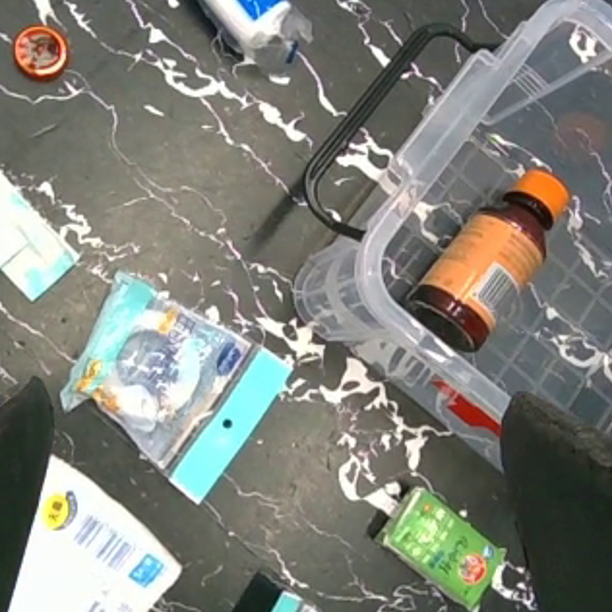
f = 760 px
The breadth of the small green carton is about 0.034 metres.
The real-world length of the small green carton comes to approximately 0.062 metres.
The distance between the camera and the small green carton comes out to 0.384 metres.
